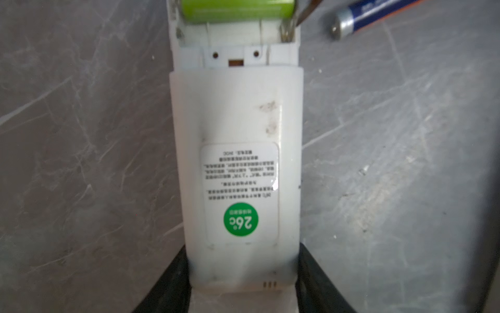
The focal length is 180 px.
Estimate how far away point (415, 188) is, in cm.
7.8
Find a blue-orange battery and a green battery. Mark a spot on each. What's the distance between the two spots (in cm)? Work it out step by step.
Blue-orange battery: pixel (363, 12), depth ≈ 6.6 cm
Green battery: pixel (202, 11), depth ≈ 6.8 cm
Difference across the image ≈ 6.2 cm
Depth difference = 6.8 - 6.6 = 0.2 cm
Distance = √(difference across the image² + depth difference²) = √(6.2² + 0.2²) = 6.2 cm
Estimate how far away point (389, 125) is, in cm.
7.6
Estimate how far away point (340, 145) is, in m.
0.082
